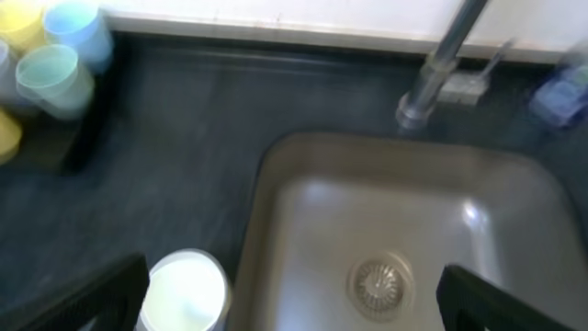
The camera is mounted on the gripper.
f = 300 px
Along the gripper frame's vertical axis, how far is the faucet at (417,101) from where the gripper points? The gripper should go 0.042 meters down.
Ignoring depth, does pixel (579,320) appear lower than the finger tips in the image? Yes.
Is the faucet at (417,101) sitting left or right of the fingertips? My answer: right.
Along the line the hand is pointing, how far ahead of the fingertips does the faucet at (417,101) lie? 0.352 meters from the fingertips.
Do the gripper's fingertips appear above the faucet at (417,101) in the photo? No.
